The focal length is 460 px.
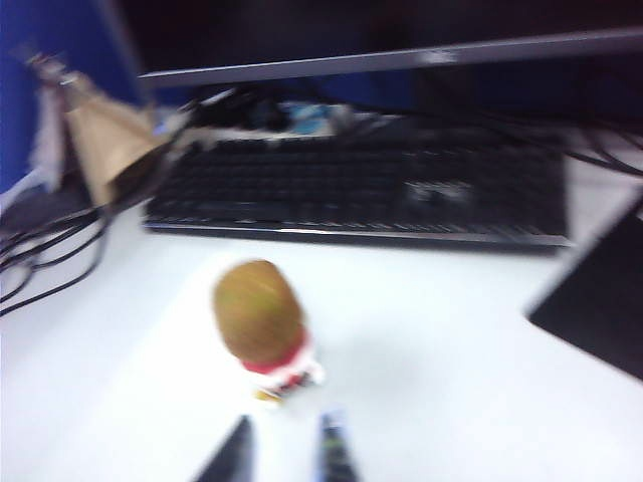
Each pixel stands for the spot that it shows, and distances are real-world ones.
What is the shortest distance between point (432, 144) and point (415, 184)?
0.204 feet

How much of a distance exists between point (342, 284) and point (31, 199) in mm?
452

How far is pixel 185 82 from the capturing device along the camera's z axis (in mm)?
492

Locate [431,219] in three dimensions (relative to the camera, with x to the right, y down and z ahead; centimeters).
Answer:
(9.1, -1.8, 39.8)

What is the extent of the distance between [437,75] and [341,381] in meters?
0.337

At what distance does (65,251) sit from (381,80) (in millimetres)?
427

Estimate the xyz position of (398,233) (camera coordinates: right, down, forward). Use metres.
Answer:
(0.063, -0.005, 0.406)

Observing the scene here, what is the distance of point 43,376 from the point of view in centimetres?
39.2

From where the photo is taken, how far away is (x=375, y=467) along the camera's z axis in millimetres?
284

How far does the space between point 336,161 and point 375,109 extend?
12.9 centimetres

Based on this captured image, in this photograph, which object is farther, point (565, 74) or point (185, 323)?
point (565, 74)

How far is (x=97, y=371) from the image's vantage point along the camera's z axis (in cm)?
38.4

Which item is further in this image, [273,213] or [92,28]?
[92,28]

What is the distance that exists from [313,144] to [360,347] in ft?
0.844

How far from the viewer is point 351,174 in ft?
1.516

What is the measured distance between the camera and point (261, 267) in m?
0.288

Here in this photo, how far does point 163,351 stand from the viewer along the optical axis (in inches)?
15.21

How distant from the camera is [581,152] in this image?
47.5 cm

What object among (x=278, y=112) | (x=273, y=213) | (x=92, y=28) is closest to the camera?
(x=273, y=213)

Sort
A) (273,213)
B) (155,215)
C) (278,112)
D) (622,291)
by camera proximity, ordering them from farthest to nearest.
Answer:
(278,112) > (155,215) > (273,213) > (622,291)

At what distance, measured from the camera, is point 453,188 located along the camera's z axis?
0.418 metres

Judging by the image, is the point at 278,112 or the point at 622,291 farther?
the point at 278,112

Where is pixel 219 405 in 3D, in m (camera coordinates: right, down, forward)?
(-0.079, 0.122, 0.338)
